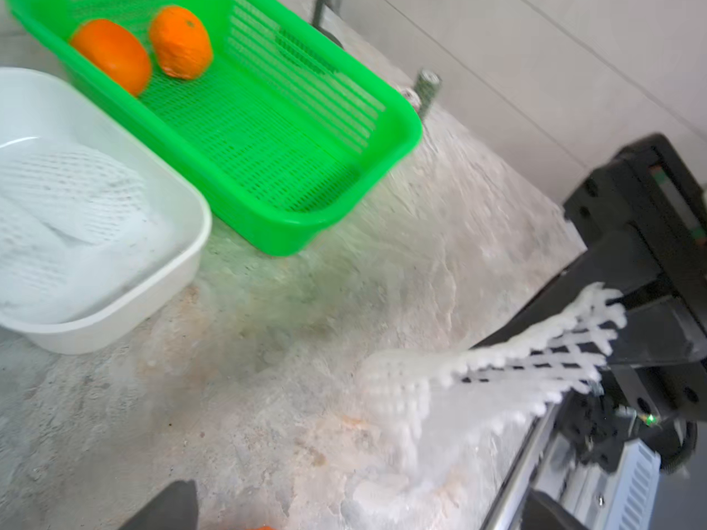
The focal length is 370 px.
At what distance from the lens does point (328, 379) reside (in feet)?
1.109

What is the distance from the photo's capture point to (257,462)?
0.935 ft

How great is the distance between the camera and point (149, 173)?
33.8 centimetres

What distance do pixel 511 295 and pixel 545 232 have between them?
157mm

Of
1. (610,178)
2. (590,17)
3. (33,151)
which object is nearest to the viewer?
(610,178)

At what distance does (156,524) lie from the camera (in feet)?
0.242

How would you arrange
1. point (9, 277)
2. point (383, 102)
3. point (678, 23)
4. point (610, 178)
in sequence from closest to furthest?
1. point (610, 178)
2. point (9, 277)
3. point (383, 102)
4. point (678, 23)

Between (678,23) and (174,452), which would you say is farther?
(678,23)

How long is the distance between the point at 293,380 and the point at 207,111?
0.329 meters

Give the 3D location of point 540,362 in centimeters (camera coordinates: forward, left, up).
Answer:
(12.5, -6.4, -3.2)

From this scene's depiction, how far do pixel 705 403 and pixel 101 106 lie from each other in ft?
1.548

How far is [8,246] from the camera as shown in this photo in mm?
305

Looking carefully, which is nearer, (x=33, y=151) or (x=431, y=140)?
(x=33, y=151)

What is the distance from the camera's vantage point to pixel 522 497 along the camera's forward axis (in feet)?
1.083

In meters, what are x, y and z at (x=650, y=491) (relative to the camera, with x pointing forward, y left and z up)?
(0.368, -0.307, -0.219)

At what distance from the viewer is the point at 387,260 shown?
438 millimetres

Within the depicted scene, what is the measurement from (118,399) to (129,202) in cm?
17.1

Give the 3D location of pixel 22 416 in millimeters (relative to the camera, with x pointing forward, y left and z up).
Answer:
(257, 226, -97)

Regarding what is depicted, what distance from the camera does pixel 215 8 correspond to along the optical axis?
509 millimetres

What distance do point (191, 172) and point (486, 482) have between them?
0.369m

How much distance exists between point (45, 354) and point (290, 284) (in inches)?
7.73

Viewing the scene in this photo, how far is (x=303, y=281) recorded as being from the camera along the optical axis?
1.270ft

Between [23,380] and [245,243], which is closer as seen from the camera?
[23,380]
